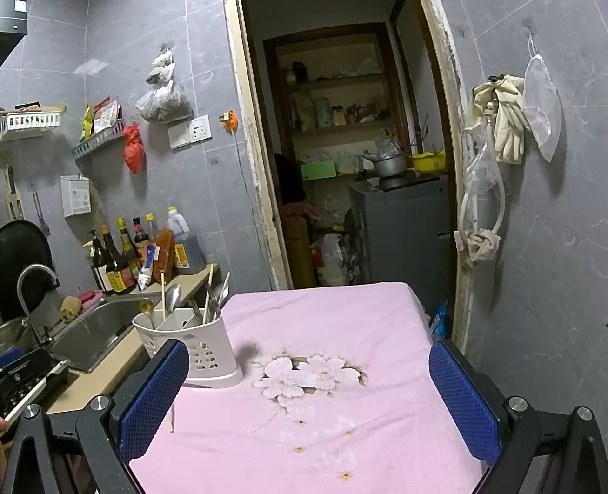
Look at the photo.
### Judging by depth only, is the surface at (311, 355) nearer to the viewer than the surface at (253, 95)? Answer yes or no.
yes

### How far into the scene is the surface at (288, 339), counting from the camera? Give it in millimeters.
The camera is 548 mm from the surface at (288, 339).

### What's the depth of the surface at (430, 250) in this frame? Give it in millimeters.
1353 mm.

